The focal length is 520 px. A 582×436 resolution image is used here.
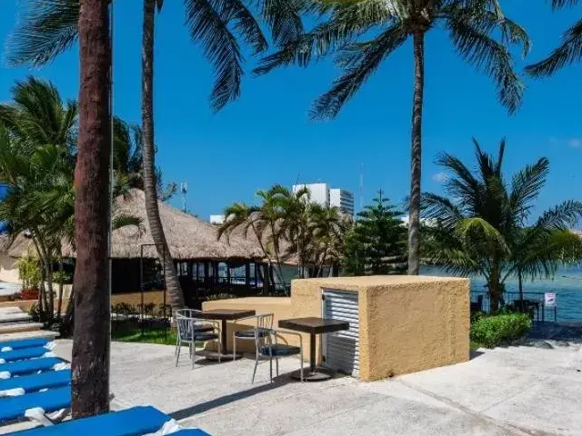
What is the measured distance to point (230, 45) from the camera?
46.2 ft

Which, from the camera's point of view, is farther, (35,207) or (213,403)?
(35,207)

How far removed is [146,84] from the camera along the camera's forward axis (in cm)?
1257

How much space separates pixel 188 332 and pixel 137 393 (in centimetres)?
147

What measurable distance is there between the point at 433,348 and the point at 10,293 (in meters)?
14.0

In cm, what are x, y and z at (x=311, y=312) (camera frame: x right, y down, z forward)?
(37, 154, 823)

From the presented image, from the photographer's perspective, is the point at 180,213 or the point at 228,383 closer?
the point at 228,383

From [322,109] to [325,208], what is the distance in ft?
18.4

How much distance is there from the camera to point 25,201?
1268cm

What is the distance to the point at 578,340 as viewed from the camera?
40.3 ft

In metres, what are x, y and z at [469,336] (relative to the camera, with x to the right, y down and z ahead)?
(3.45, 2.29, 9.45)

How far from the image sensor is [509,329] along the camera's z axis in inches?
419

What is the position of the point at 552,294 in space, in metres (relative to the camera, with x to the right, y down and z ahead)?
(7.95, 2.34, 14.69)

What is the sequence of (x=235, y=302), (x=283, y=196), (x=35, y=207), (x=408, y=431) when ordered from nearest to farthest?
(x=408, y=431), (x=235, y=302), (x=35, y=207), (x=283, y=196)

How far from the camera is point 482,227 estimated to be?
12259 mm

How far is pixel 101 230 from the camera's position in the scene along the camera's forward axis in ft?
17.3

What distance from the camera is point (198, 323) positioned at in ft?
30.8

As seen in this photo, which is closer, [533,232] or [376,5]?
[376,5]

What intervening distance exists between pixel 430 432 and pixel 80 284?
3.75 meters

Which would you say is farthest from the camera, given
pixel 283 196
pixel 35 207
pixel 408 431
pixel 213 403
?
pixel 283 196

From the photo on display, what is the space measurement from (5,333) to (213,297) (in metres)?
8.13

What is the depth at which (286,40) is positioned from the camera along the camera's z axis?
46.4ft

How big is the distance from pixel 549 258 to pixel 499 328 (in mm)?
3898
